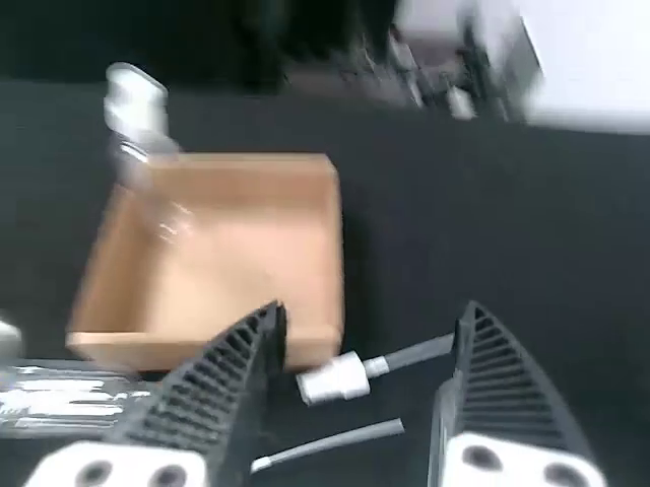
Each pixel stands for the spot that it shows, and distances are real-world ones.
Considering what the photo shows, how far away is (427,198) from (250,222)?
5.64 inches

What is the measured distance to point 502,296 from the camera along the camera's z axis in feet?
1.082

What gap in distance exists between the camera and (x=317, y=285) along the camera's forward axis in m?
0.330

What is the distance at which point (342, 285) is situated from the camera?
0.332 m

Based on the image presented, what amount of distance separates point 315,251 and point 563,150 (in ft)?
0.783

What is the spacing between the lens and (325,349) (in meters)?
0.276

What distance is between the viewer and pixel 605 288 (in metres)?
0.334

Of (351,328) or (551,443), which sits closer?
(551,443)

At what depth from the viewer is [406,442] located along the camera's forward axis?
280 millimetres

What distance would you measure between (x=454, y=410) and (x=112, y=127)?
15.80 inches

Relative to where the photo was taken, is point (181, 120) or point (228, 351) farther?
point (181, 120)

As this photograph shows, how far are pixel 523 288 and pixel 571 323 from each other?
38 mm

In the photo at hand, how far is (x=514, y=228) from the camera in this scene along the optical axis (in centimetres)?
36.0

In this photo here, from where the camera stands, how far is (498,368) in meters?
0.096

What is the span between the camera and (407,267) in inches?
13.40

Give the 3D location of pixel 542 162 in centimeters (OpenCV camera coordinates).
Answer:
(19.0, -6.4, 39.5)

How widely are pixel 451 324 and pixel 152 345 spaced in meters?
0.194

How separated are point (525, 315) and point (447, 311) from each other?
54 millimetres

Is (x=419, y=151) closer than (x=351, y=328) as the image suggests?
No

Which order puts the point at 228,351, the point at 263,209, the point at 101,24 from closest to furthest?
the point at 228,351, the point at 263,209, the point at 101,24

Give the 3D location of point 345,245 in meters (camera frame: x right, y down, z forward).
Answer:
(0.020, 0.006, 0.349)

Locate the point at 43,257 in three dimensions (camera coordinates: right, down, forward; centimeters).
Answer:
(-20.2, 1.4, 33.8)

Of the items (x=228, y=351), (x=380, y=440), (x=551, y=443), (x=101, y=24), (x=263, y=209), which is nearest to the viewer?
(x=551, y=443)
